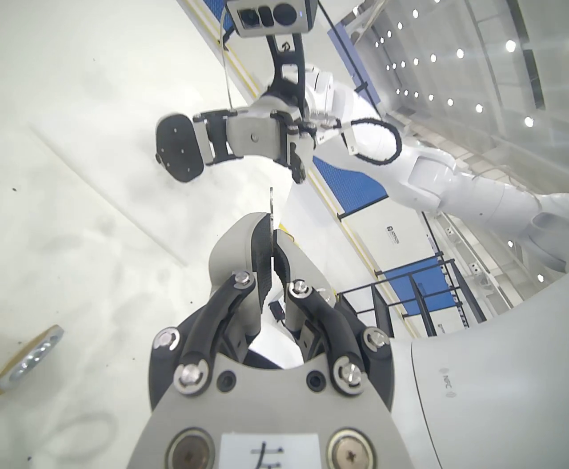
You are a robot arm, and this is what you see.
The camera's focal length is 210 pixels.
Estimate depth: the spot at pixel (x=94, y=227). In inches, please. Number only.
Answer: 7.5
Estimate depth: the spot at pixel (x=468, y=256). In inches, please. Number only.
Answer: 167.0
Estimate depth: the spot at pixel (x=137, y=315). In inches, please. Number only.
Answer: 7.7
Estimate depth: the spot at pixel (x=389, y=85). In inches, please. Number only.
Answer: 249.4
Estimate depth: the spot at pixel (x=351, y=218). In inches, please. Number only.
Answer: 152.2
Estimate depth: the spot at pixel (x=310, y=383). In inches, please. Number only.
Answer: 2.4
